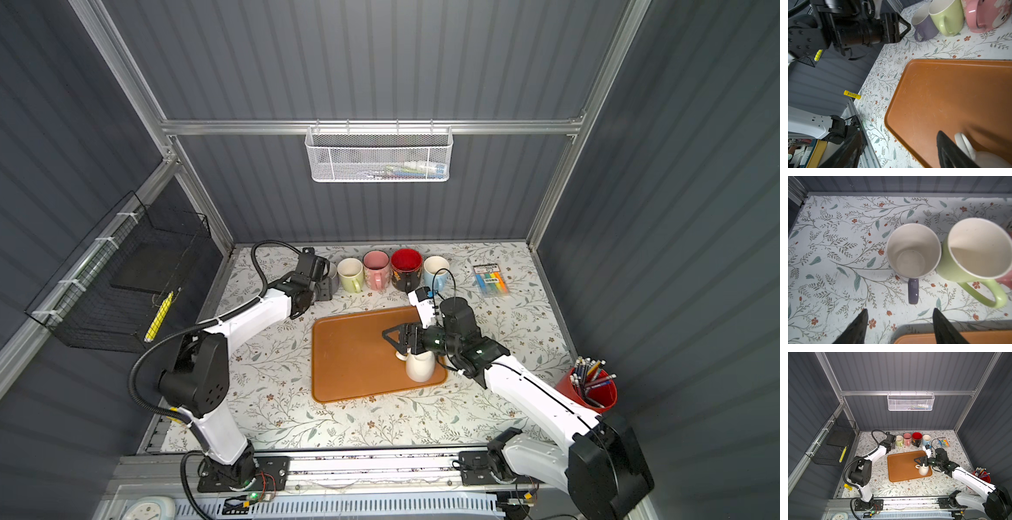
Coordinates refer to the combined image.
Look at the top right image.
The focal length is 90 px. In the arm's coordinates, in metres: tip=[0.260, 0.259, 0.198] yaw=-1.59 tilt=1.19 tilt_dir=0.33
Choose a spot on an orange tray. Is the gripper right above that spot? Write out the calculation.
Orange tray: at (958, 94)
Spot straight below the gripper: (950, 142)
Offset right in the picture: about 0.049 m
Offset up in the picture: about 0.094 m
Picture right, in the arm's axes = (cos(yaw), sin(yaw)) = (cos(-1.59), sin(-1.59)) = (-0.019, -1.000)
Picture up, in the arm's axes = (-sin(yaw), cos(yaw)) = (1.000, -0.019)
Move = offset right * picture right + offset up * picture up = 0.049 * (-0.019, -1.000) + 0.094 * (1.000, -0.019) = (0.093, -0.051) m
Goal = tip + move = (0.260, 0.259) + (0.093, -0.051) = (0.353, 0.208) m
Length of the move = sqrt(0.093^2 + (-0.051)^2) = 0.106 m
Lined up (within 0.02 m)? 0.106 >= 0.02, so no
